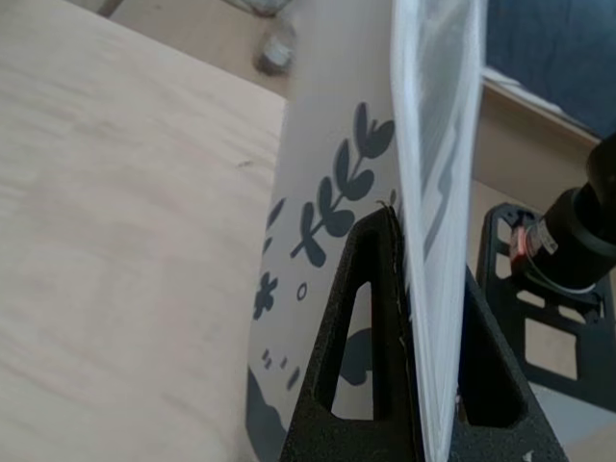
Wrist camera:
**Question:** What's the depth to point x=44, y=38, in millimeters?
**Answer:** 356mm

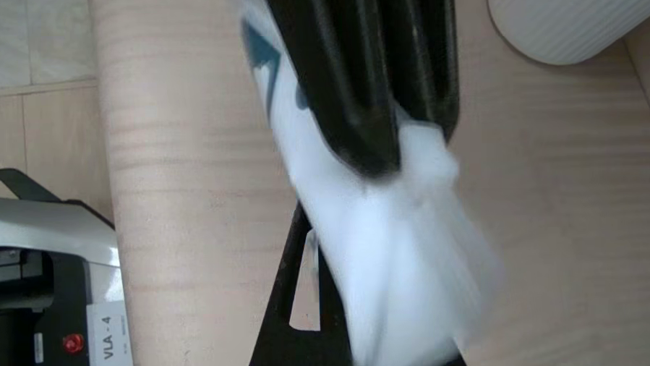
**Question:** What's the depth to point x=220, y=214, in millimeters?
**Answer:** 254mm

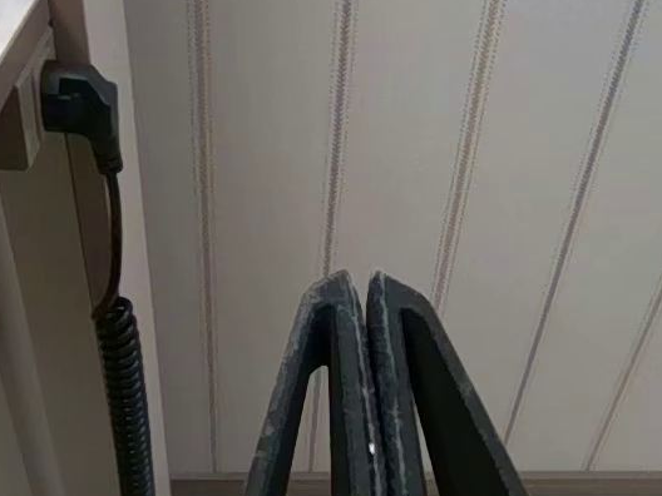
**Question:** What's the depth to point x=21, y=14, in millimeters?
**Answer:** 415mm

